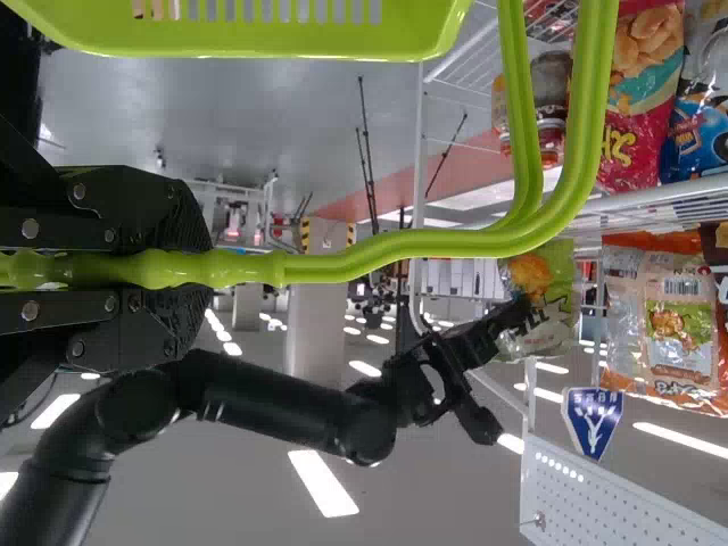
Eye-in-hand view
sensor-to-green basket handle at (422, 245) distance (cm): 17.1
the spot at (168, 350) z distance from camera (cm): 17.6
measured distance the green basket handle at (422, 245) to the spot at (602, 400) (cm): 70.7
